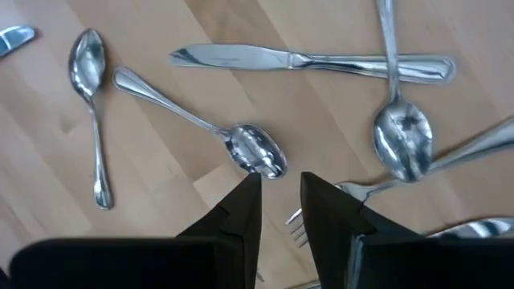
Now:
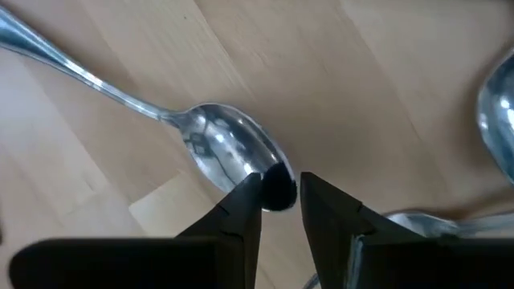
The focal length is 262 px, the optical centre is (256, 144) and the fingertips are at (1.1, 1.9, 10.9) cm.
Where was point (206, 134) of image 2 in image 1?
[239, 141]
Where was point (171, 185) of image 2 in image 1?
[218, 170]
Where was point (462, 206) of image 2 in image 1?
[373, 179]
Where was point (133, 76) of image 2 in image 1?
[198, 108]
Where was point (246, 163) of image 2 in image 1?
[260, 157]
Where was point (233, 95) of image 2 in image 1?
[253, 120]
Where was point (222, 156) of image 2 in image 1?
[247, 153]
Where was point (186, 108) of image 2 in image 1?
[227, 126]
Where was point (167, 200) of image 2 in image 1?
[215, 178]
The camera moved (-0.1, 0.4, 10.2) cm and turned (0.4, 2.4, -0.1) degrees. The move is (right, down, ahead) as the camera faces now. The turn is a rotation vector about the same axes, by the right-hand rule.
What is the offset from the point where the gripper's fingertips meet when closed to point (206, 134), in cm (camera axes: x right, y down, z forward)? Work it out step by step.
Same point in image 1: (239, 141)
Lens distortion: small
With the camera's turn undone = (239, 141) rotated by (-0.4, -2.4, 0.1) degrees = (228, 143)
Parallax in x = 228 - 206 = 22 px
Pixels from centre = 228 - 256 = -28 px
Depth = (focal length * move right - pixels from centre * move ahead) / parallax = (262 * (-0.1) - (-28) * 10.2) / 22 = (-26.2 - (-285.6)) / 22 = 259.4 / 22 = 11.8 cm
Right of the camera = (x - centre x) * depth / focal length = (206 - 256) * 11.8 / 262 = -2.3 cm
Down from the camera = (y - centre y) * depth / focal length = (134 - 144) * 11.8 / 262 = -0.5 cm
Offset = (right, down, depth) - fingertips = (-2.3, -0.5, 11.8) - (1.1, 1.9, 10.9) = (-3.4, -2.4, 0.9) cm
Between the fingers? no
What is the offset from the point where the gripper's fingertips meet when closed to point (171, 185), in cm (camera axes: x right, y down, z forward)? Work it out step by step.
Same point in image 1: (218, 170)
Lens distortion: small
With the camera's turn undone = (218, 170) rotated by (-0.4, -2.4, 0.1) degrees = (207, 172)
Parallax in x = 207 - 171 = 36 px
Pixels from centre = 207 - 256 = -49 px
Depth = (focal length * move right - pixels from centre * move ahead) / parallax = (262 * (-0.1) - (-49) * 10.2) / 36 = (-26.2 - (-499.8)) / 36 = 473.6 / 36 = 13.2 cm
Right of the camera = (x - centre x) * depth / focal length = (171 - 256) * 13.2 / 262 = -4.3 cm
Down from the camera = (y - centre y) * depth / focal length = (185 - 144) * 13.2 / 262 = 2.1 cm
Offset = (right, down, depth) - fingertips = (-4.3, 2.1, 13.2) - (1.1, 1.9, 10.9) = (-5.4, 0.2, 2.3) cm
Between the fingers? no
